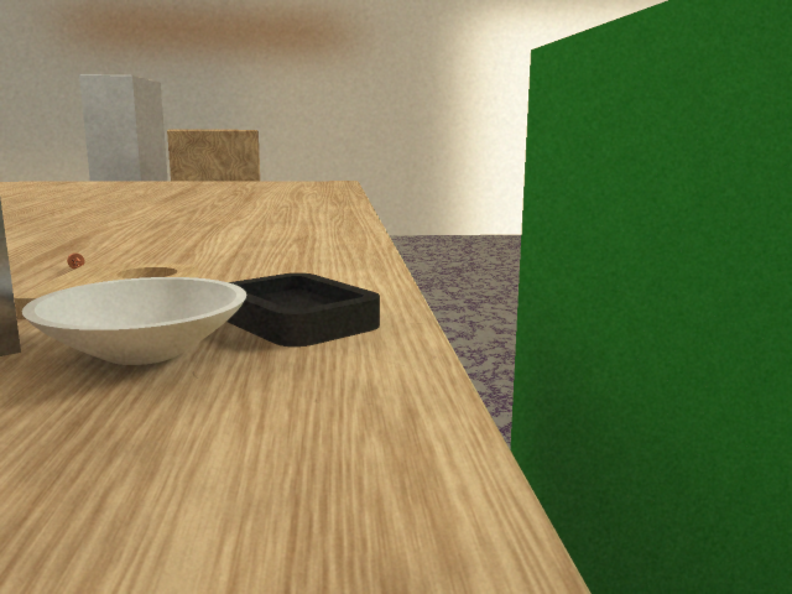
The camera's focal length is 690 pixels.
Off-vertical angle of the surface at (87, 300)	43 degrees
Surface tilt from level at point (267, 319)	90 degrees
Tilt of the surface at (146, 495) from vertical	90 degrees
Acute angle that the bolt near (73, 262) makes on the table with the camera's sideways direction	60 degrees
